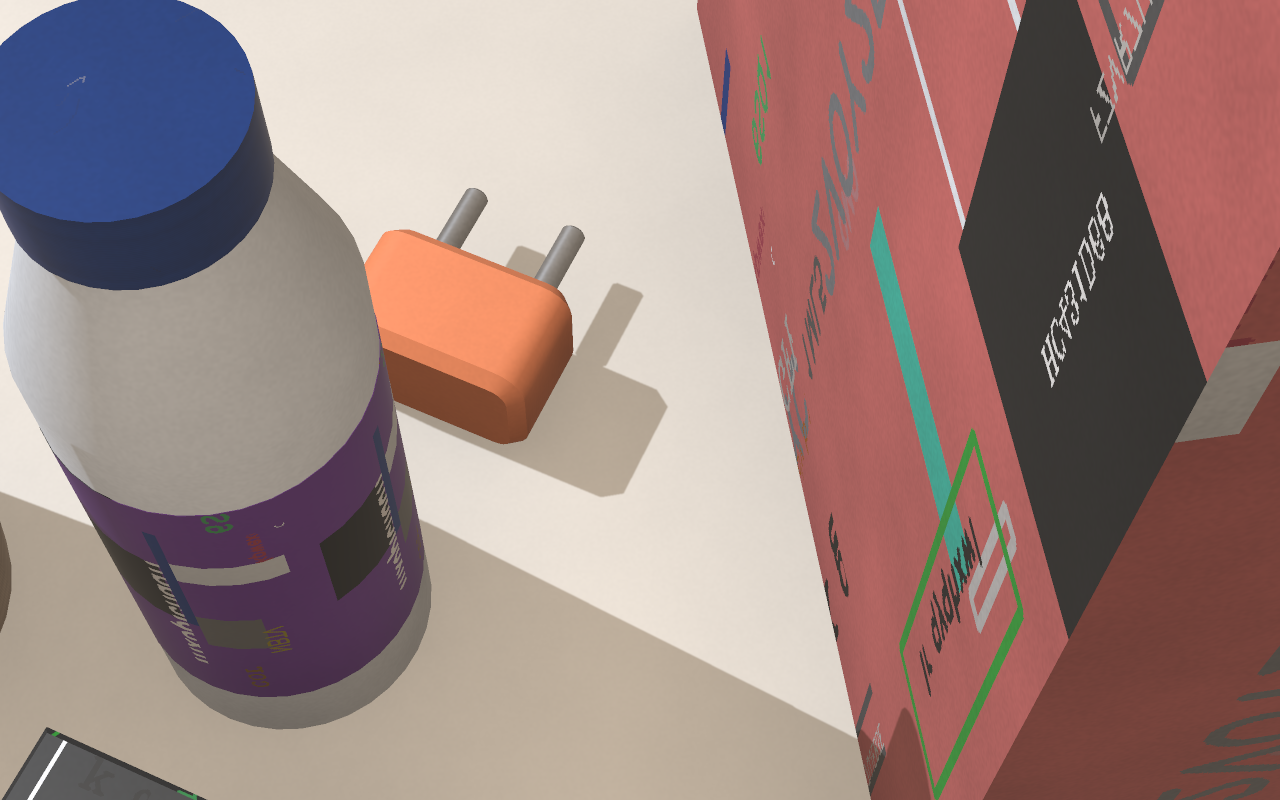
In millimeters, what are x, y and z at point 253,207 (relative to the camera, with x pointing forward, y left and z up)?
(212, 42, 21)

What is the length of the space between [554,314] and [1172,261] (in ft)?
0.61

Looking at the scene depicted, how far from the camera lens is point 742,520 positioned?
33.0 centimetres

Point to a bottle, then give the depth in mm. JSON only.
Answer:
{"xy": [206, 363], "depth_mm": 221}

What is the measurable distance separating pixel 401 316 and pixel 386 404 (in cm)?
6.4

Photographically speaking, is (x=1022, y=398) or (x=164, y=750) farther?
(x=164, y=750)

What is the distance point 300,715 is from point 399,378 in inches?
2.32

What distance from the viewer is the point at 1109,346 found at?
0.16 metres

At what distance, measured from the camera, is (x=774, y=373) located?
0.34 meters

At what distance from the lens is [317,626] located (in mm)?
280

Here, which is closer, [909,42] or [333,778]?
[909,42]

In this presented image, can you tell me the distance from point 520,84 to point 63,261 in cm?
17.7

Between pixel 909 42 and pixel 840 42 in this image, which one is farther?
pixel 840 42

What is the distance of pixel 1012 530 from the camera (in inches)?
7.90

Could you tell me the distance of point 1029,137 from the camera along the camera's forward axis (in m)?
0.18

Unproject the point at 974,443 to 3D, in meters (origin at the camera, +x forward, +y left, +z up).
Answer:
(0.211, -0.036, -0.005)

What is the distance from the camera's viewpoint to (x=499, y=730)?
312mm

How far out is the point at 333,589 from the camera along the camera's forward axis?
0.896 feet
